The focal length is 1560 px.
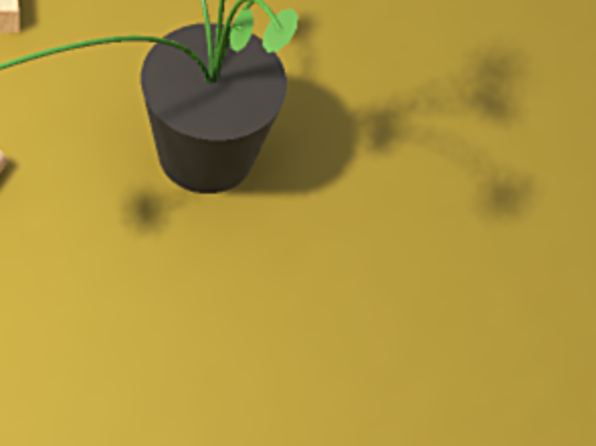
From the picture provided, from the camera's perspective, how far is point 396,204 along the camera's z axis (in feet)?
4.17

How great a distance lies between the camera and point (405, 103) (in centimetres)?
132.5

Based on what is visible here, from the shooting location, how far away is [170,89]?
1181mm

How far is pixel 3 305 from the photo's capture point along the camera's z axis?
1.18 metres

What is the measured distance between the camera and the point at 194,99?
117.8 centimetres

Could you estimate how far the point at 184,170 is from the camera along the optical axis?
1221mm
